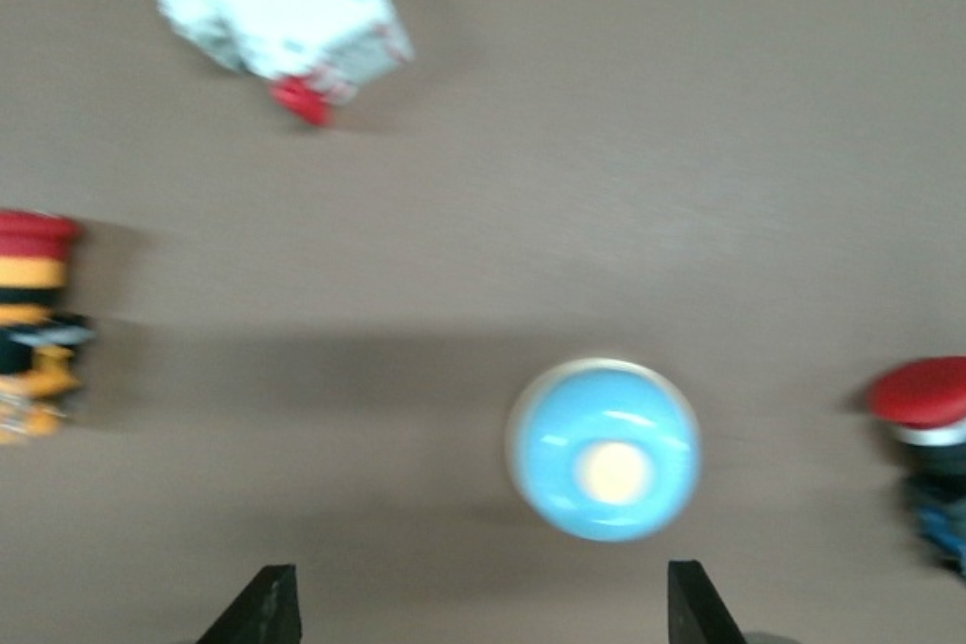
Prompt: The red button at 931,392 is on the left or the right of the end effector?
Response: right

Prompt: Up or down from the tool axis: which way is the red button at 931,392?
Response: up

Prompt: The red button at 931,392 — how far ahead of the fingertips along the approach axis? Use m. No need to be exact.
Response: 0.04

